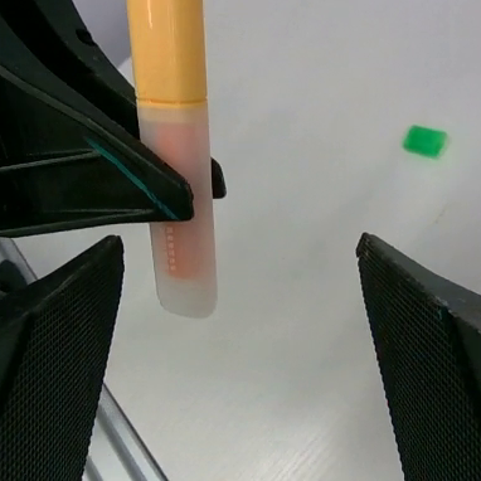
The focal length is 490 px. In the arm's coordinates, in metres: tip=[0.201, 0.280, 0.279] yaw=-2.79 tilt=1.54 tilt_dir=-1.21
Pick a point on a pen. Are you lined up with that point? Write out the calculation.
Pen: at (178, 147)
Going straight down, the gripper lands at: (385, 428)
Offset right in the picture ≈ -0.009 m
Offset up in the picture ≈ 0.024 m
Picture right, in the arm's axes = (cos(yaw), sin(yaw)) = (cos(-2.79), sin(-2.79)) = (-0.939, -0.344)
Picture up, in the arm's axes = (-sin(yaw), cos(yaw)) = (0.344, -0.939)
Move = offset right * picture right + offset up * picture up = -0.009 * (-0.939, -0.344) + 0.024 * (0.344, -0.939) = (0.017, -0.019) m
Target = tip + move = (0.201, 0.280) + (0.017, -0.019) = (0.218, 0.261) m
Distance to move = sqrt(0.017^2 + (-0.019)^2) = 0.025 m
Lined up (within 0.02 m)? 0.025 >= 0.02, so no
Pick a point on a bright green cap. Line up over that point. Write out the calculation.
Bright green cap: at (424, 140)
Going straight down, the gripper lands at: (385, 428)
Offset right in the picture ≈ 0.079 m
Offset up in the picture ≈ 0.230 m
Picture right, in the arm's axes = (cos(yaw), sin(yaw)) = (cos(-2.79), sin(-2.79)) = (-0.939, -0.344)
Picture up, in the arm's axes = (-sin(yaw), cos(yaw)) = (0.344, -0.939)
Move = offset right * picture right + offset up * picture up = 0.079 * (-0.939, -0.344) + 0.230 * (0.344, -0.939) = (0.005, -0.243) m
Target = tip + move = (0.201, 0.280) + (0.005, -0.243) = (0.206, 0.037) m
Distance to move = sqrt(0.005^2 + (-0.243)^2) = 0.243 m
Lined up already (within 0.02 m)? 0.243 >= 0.02, so no
